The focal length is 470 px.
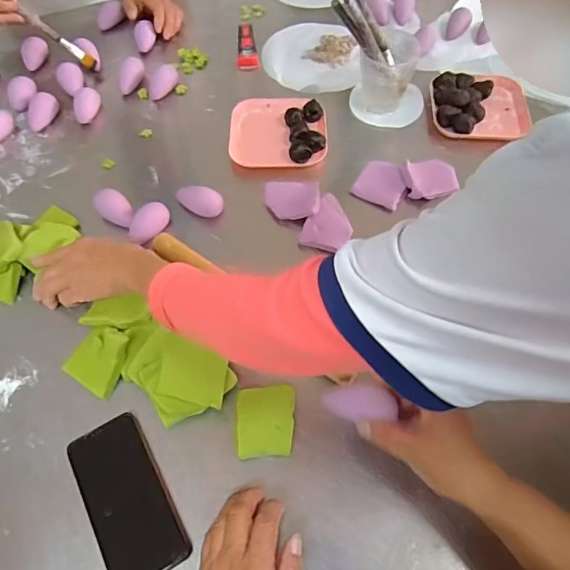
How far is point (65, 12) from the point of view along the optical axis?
97.8 cm

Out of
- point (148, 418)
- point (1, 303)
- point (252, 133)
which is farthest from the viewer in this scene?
point (252, 133)

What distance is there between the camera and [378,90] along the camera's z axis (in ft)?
2.427

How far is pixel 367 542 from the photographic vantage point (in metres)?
0.443

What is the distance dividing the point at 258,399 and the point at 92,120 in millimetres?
554

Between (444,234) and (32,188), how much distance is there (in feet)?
2.166

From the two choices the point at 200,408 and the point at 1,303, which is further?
the point at 1,303

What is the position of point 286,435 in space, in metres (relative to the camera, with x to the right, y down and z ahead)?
(0.002, 0.156, 0.482)

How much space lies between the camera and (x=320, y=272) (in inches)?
11.99

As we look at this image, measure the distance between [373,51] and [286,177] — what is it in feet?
0.688

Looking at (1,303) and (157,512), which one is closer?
(157,512)

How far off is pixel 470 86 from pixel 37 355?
752mm

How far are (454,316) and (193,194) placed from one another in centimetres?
49.2

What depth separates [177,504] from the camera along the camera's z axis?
46.3cm

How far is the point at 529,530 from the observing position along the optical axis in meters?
0.340

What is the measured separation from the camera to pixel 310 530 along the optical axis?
0.453 meters

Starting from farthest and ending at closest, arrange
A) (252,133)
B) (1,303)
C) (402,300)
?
(252,133) → (1,303) → (402,300)

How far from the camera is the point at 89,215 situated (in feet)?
2.177

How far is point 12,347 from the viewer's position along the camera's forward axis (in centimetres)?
56.0

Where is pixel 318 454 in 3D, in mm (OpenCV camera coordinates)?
(35, 177, 485)

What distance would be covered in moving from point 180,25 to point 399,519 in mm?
901

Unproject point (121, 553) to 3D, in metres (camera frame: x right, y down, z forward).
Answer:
(-0.153, 0.251, 0.435)
